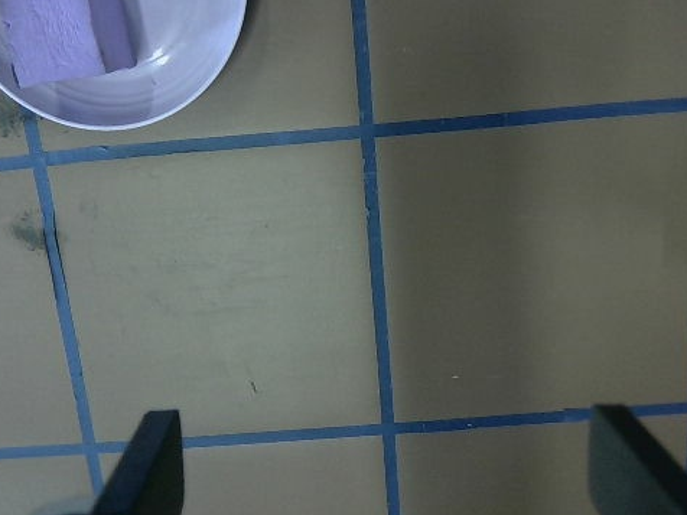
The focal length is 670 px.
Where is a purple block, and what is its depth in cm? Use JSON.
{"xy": [67, 26], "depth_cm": 40.2}
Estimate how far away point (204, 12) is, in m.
0.45
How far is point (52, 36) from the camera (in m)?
0.40
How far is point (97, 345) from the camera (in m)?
0.51
